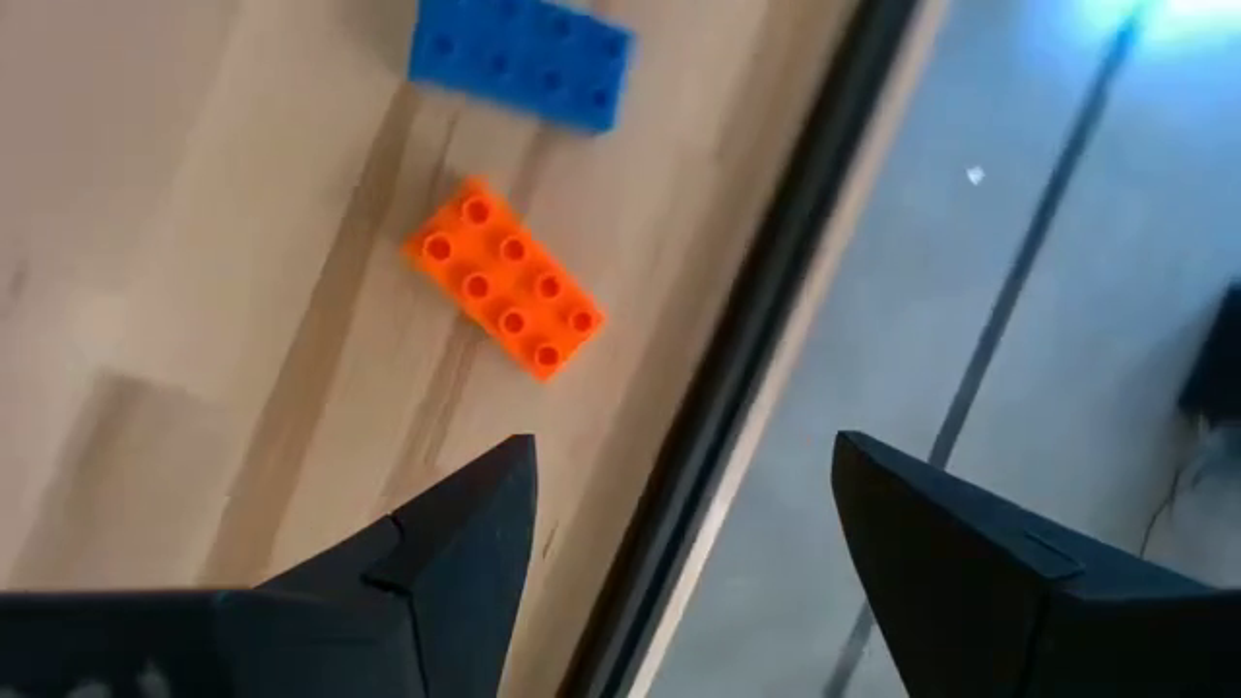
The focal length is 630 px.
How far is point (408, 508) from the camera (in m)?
0.076
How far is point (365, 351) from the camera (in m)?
0.207
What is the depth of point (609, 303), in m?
0.240
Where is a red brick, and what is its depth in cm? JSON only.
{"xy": [507, 276], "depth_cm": 20.3}
